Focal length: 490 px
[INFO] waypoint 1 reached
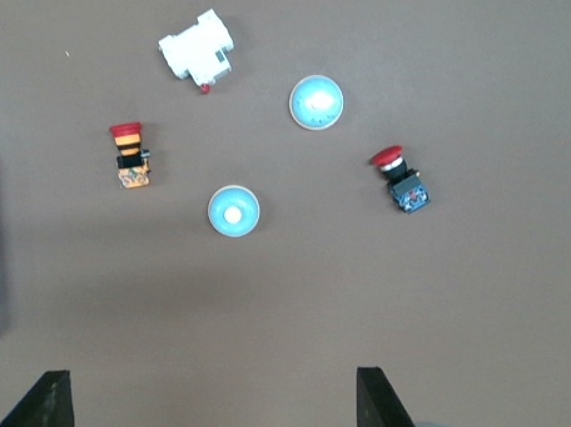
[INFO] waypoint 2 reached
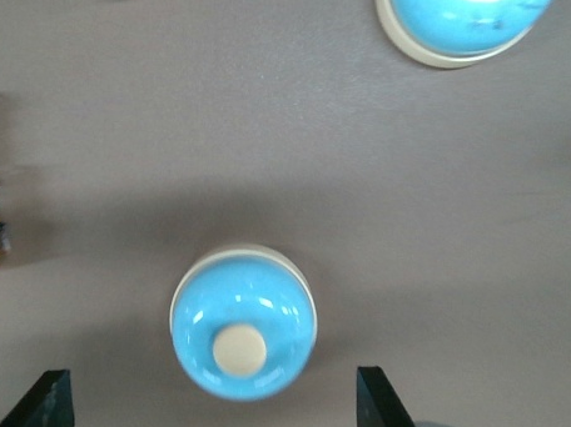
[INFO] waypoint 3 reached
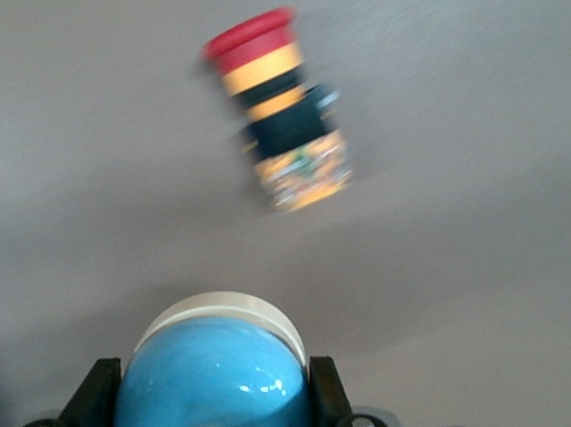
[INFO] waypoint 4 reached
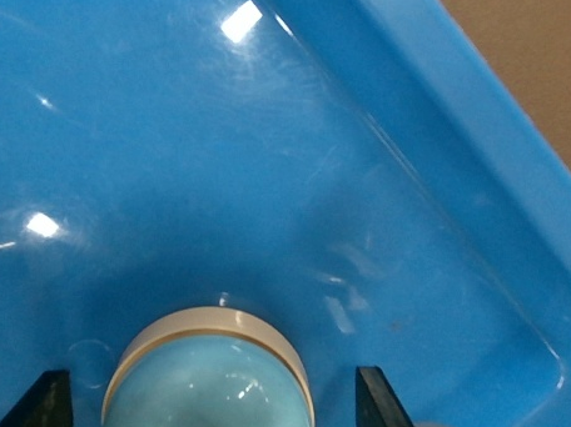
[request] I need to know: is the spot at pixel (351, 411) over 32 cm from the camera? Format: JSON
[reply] {"answer": false}
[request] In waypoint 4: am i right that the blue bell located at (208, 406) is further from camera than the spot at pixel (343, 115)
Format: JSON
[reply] {"answer": false}
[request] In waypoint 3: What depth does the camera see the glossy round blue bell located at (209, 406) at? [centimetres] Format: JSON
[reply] {"answer_cm": 12.3}
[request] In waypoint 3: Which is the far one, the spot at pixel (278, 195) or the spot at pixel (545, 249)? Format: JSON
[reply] {"answer": "spot at pixel (545, 249)"}
